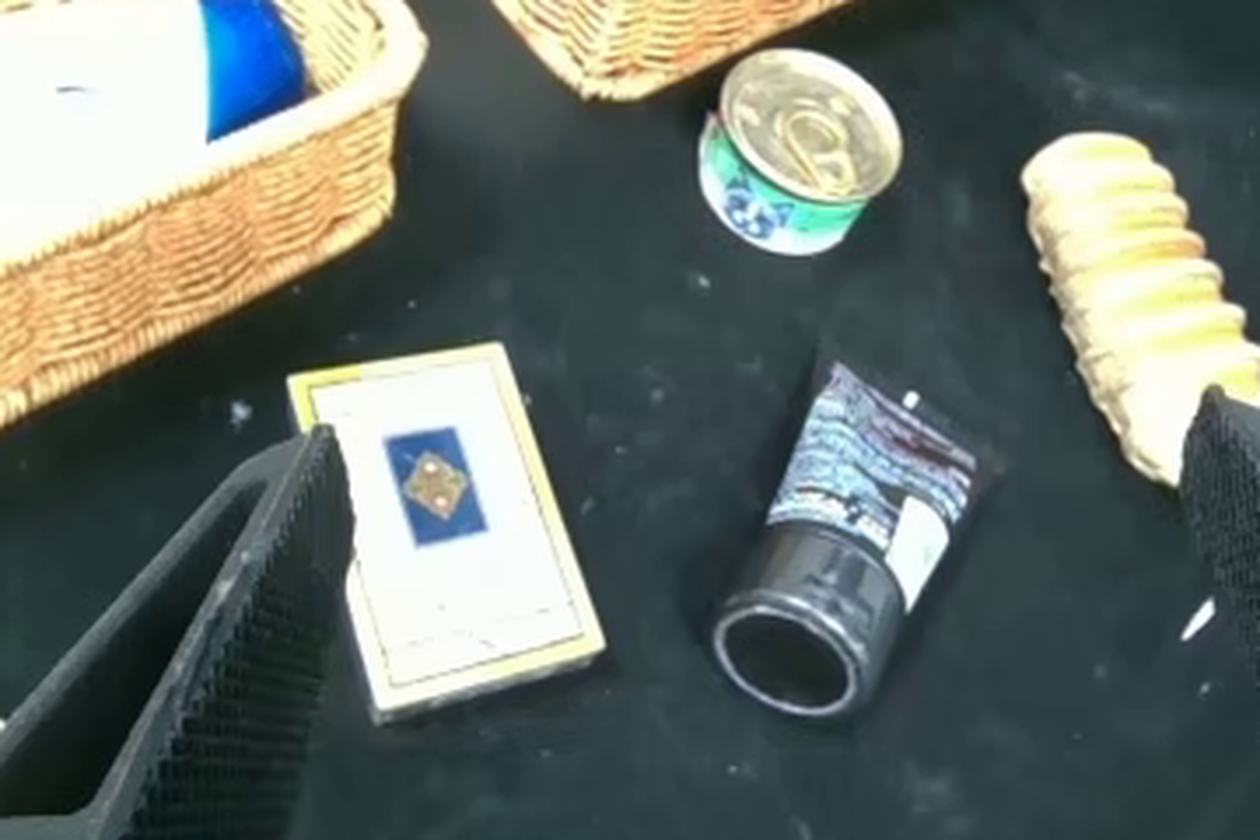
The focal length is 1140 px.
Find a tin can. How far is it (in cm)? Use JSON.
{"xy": [803, 152], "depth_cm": 37.3}
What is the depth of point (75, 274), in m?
0.272
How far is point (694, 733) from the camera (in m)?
0.314
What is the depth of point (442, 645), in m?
0.291
